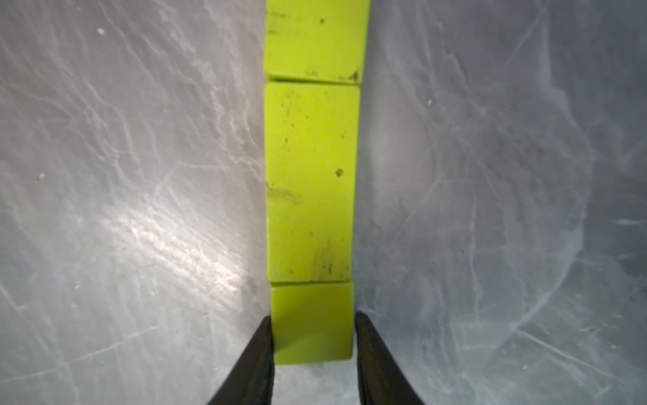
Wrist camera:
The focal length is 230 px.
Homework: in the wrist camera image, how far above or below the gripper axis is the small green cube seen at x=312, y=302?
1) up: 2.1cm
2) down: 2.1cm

1

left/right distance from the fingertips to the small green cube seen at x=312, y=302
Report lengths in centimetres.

left: 0.2cm

